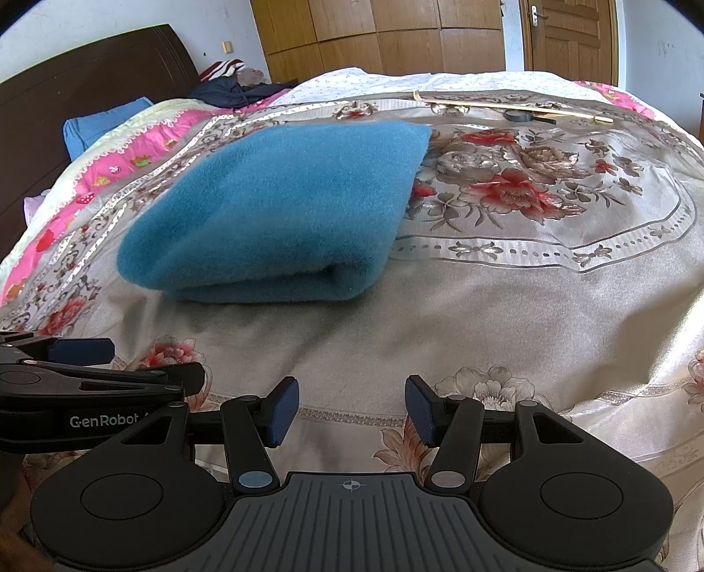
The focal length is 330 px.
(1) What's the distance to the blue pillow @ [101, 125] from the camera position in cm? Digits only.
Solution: 71.3
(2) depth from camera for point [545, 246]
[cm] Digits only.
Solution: 24.5
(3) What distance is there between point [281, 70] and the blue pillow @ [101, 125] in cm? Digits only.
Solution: 171.1
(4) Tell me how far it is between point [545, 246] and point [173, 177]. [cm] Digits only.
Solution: 69.5
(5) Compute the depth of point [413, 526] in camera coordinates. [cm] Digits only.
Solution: 4.5
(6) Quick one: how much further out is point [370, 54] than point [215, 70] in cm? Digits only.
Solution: 44.7
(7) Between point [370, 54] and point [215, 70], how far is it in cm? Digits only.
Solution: 105.9
